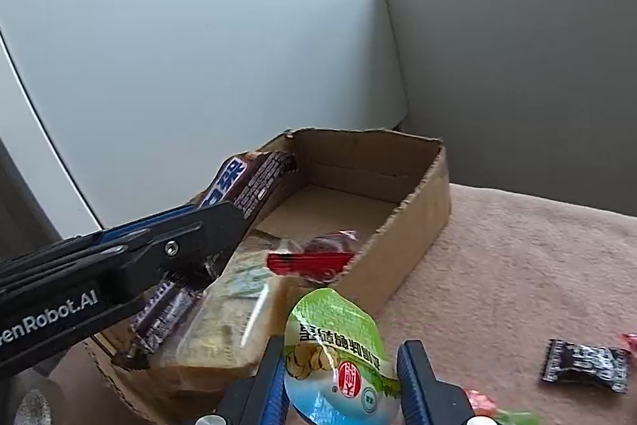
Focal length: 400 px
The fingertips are 9 cm off the table.
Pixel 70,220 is 8 cm above the table.
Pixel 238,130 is 4 cm above the table.
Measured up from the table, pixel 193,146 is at 6 cm.
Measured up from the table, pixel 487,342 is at 0 cm.
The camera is 20 cm above the table.
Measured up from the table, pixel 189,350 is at 4 cm.
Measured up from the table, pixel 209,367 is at 4 cm.
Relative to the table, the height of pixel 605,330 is 0 cm.
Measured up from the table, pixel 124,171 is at 8 cm.
